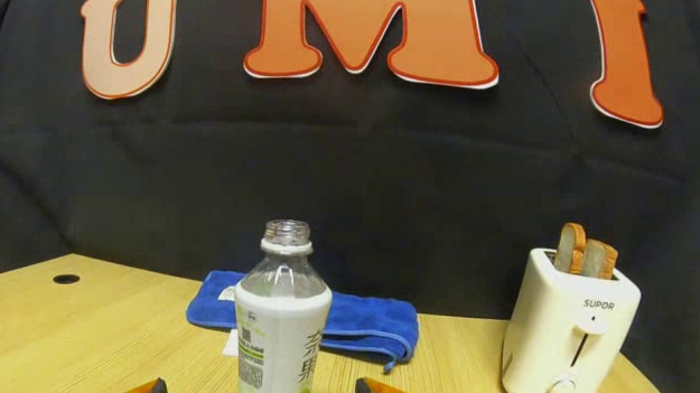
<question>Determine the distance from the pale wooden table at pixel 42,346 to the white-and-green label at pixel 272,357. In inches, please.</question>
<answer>14.2 in</answer>
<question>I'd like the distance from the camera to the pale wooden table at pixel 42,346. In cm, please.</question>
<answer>28.4 cm</answer>
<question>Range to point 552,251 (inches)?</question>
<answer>18.0 in</answer>
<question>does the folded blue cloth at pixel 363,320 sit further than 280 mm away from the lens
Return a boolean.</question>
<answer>true</answer>
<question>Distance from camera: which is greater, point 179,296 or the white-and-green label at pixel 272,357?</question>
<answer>point 179,296</answer>
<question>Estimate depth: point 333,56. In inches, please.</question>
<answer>18.4 in</answer>
